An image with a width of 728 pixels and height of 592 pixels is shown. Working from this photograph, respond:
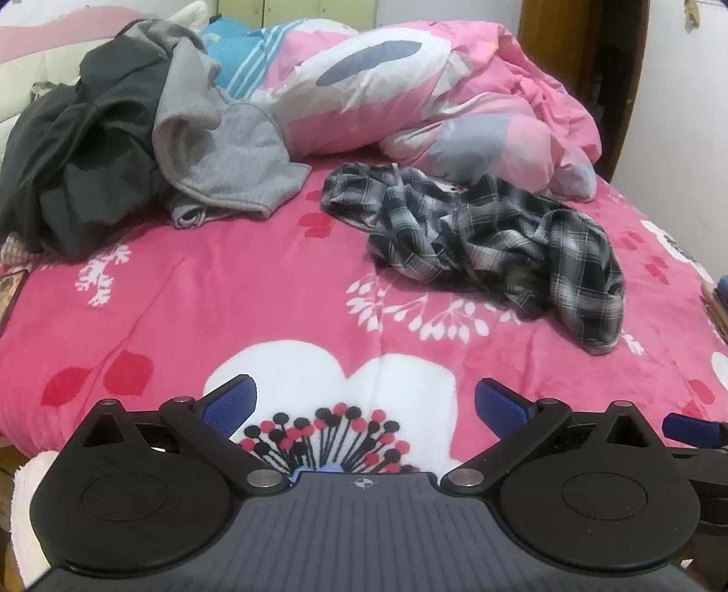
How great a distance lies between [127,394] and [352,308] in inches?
8.09

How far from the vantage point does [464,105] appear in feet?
1.94

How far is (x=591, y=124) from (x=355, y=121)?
0.84m

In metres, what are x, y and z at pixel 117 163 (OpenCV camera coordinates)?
(-0.297, -0.169, 0.305)

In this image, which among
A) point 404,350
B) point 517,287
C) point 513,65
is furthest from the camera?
point 513,65

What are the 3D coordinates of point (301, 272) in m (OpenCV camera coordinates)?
(-0.067, -0.034, 0.349)

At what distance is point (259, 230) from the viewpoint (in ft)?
1.33

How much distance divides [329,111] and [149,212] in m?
0.33

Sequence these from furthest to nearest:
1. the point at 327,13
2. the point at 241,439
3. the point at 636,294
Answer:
1. the point at 327,13
2. the point at 636,294
3. the point at 241,439

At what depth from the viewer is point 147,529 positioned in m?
0.04

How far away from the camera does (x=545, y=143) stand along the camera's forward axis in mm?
519

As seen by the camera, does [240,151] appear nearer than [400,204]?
No

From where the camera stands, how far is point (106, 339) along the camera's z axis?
239mm

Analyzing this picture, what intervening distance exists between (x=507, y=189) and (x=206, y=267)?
340 millimetres

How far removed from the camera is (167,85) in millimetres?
313

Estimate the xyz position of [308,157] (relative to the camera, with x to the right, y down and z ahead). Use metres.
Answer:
(-0.113, -0.287, 0.621)

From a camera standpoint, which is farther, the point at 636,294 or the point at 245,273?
the point at 636,294

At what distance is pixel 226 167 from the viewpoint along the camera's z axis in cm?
42.5

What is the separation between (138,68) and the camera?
28.6 centimetres

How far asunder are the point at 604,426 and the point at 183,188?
47.4cm

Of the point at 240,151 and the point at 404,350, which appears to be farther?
the point at 240,151

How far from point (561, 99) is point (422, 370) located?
40.93 inches

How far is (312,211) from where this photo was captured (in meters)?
0.46
